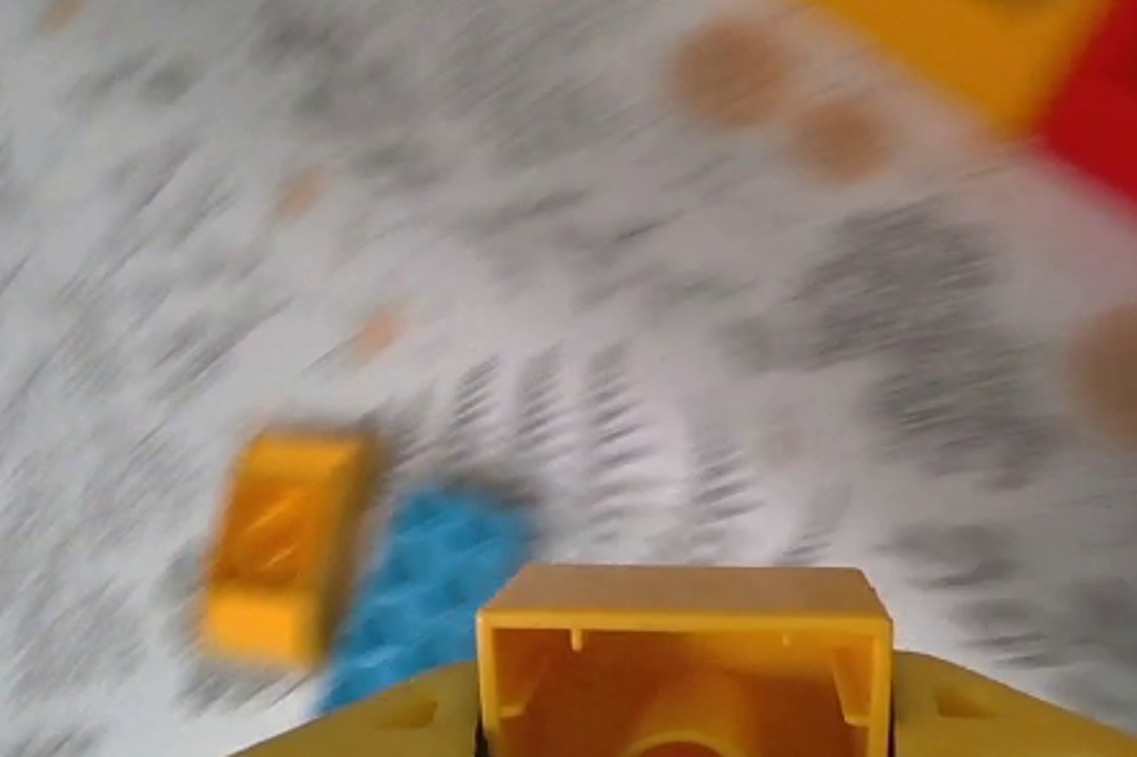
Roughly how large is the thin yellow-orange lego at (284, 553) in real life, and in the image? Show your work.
Real span ≈ 5.9 cm
Edges: (261, 661), (311, 433)
Span in the image = √((311 - 261)² + (661 - 433)²) = 233 px
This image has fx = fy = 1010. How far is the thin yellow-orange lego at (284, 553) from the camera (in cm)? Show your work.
Distance = focal length · real span / span in the image = 1010 · 5.9 / 233 = 25.6 cm
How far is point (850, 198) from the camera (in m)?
0.284
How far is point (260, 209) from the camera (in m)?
0.320
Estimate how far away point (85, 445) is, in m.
0.302
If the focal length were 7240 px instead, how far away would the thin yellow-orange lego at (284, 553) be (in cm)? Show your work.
Distance = focal length · real span / span in the image = 7240 · 5.9 / 233 = 183.3 cm
